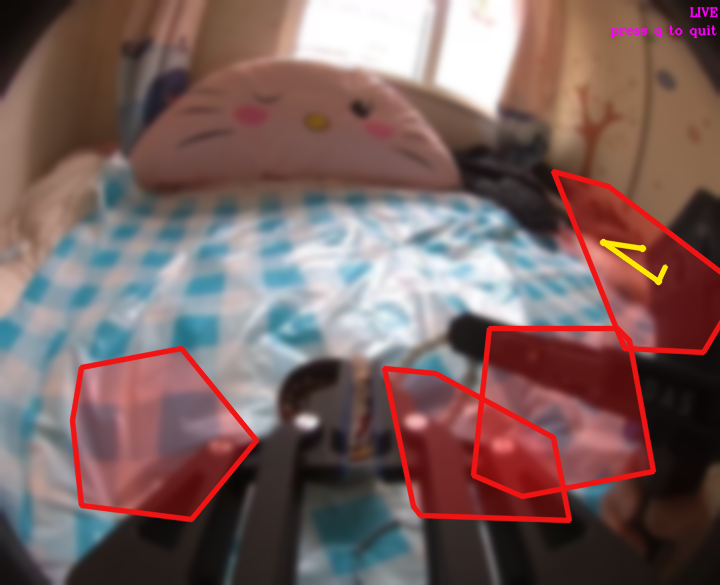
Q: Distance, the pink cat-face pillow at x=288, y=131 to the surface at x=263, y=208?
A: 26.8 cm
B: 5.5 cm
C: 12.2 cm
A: A: 26.8 cm
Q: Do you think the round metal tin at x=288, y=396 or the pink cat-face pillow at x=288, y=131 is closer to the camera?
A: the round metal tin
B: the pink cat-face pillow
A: A: the round metal tin
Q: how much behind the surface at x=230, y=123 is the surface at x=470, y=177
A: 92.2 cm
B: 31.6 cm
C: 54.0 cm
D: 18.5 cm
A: B: 31.6 cm
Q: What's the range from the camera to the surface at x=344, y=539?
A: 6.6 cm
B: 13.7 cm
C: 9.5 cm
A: B: 13.7 cm
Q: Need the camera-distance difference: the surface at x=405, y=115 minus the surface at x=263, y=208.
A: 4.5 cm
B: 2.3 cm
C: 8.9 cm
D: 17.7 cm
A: D: 17.7 cm
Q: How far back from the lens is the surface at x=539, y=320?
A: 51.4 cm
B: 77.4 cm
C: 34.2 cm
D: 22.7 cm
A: C: 34.2 cm
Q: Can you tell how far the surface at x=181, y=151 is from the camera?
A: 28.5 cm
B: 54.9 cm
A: B: 54.9 cm
